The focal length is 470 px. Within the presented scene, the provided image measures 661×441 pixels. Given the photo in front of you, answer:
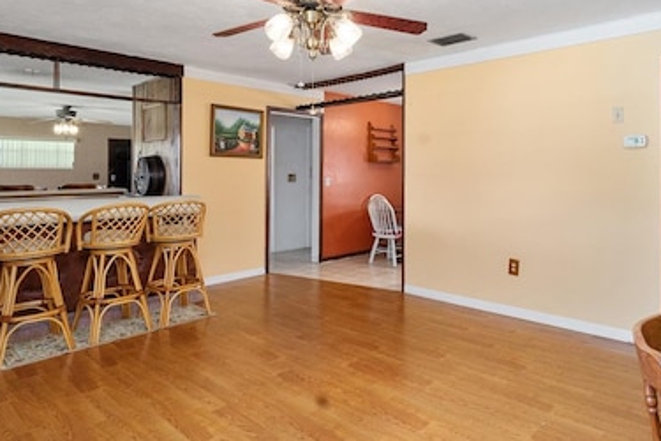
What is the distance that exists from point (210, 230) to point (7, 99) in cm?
435

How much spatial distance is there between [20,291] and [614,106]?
4.51 m

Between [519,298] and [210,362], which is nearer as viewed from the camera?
[210,362]

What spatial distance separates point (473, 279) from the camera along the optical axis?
13.6 feet

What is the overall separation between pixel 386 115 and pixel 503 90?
3305 millimetres

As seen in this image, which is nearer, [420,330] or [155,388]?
[155,388]

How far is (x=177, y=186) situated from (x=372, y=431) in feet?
11.1

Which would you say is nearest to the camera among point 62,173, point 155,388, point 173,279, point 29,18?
point 155,388

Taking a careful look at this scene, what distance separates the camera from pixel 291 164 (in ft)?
23.4

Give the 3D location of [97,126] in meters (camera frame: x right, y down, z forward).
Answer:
(-4.82, -2.03, 10.08)

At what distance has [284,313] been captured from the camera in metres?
4.16

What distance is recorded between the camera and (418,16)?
3.07m

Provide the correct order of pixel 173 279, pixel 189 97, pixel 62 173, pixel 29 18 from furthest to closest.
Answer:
pixel 62 173 > pixel 189 97 > pixel 173 279 > pixel 29 18

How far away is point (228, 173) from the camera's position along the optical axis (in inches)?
206

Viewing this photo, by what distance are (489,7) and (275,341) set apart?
2746 millimetres

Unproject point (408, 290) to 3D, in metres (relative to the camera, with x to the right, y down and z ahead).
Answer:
(0.79, 0.67, 4.68)

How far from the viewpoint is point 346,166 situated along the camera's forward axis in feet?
21.2

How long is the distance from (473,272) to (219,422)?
2541 millimetres

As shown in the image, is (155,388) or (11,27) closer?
(155,388)

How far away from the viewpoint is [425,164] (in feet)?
14.6

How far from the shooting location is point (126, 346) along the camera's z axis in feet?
11.4

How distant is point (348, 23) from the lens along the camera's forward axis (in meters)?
2.12

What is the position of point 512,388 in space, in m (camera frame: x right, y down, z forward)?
(1.03, 0.93, 2.66)
